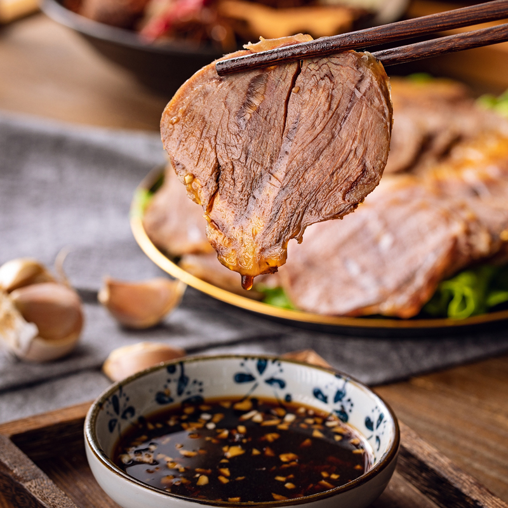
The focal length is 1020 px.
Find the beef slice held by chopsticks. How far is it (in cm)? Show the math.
Position in the image: (279, 150)
Opposite edges: (199, 203), (385, 75)
Span in pixels = √((385 − 199)² + (203 − 75)²) = 226 px
Real span ≈ 6.5 cm
Depth = focal length × real span / span in pixels = 1020 × 6.5 / 226 = 29.3 cm
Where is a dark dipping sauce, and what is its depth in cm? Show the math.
Position in the image: (242, 451)
Opposite edges: (117, 449), (368, 453)
Span in pixels = √((368 − 117)² + (453 − 449)²) = 251 px
Real span ≈ 7.6 cm
Depth = focal length × real span / span in pixels = 1020 × 7.6 / 251 = 30.9 cm
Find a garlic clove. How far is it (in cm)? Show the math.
Position in the image: (141, 300)
Opposite edges: (100, 302), (183, 295)
Span in pixels = √((183 − 100)² + (302 − 295)²) = 83 px
Real span ≈ 3.4 cm
Depth = focal length × real span / span in pixels = 1020 × 3.4 / 83 = 41.8 cm
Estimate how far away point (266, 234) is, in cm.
29.5
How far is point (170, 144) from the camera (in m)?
0.29
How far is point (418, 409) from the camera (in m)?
0.37
